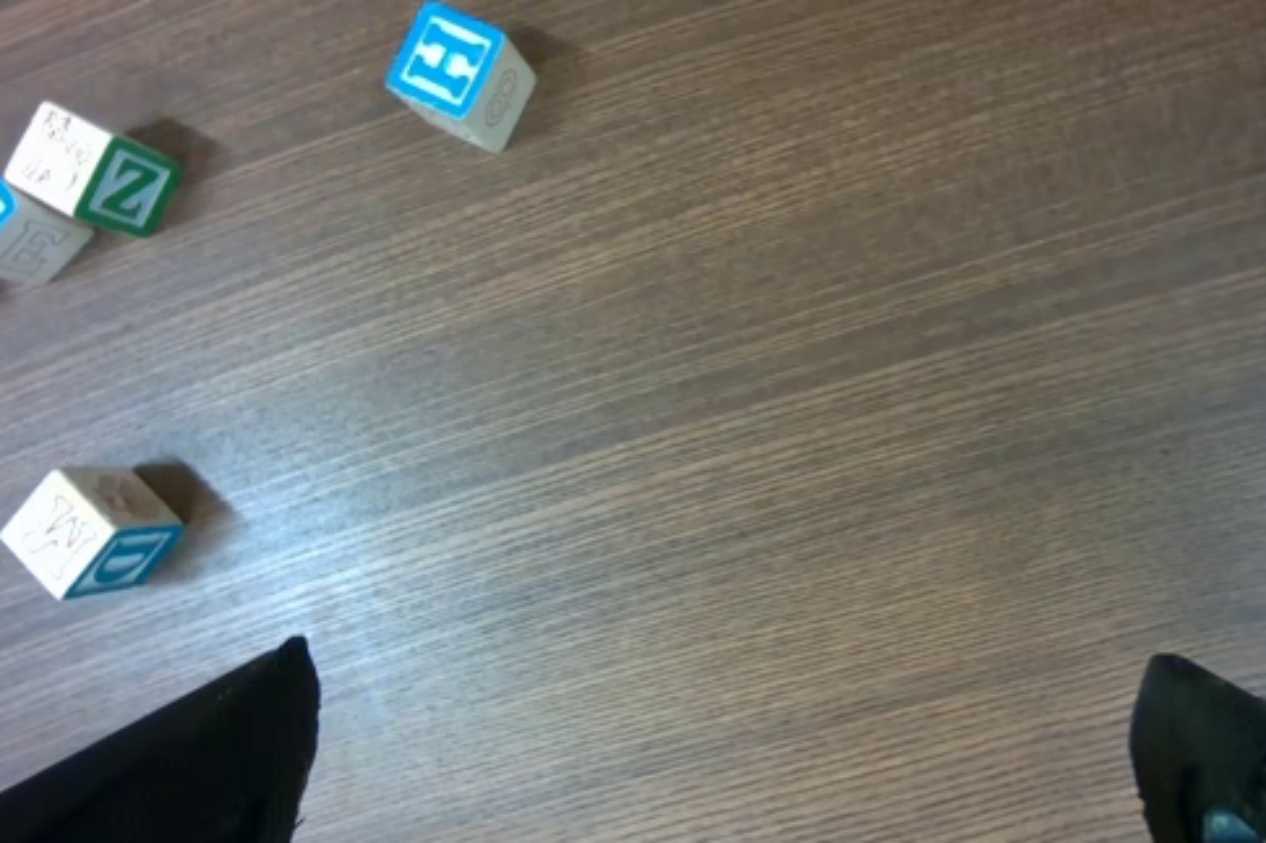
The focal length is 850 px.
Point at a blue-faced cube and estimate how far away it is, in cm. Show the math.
Position in the image: (463, 82)
Endpoints: (438, 127), (489, 24)
Apparent span = √((489 - 438)² + (127 - 24)²) = 115 px
Real span ≈ 3.5 cm
Distance = focal length × real span / apparent span = 850 × 3.5 / 115 = 25.9 cm
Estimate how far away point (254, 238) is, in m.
0.295
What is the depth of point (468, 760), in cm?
26.6
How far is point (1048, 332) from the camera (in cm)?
26.0
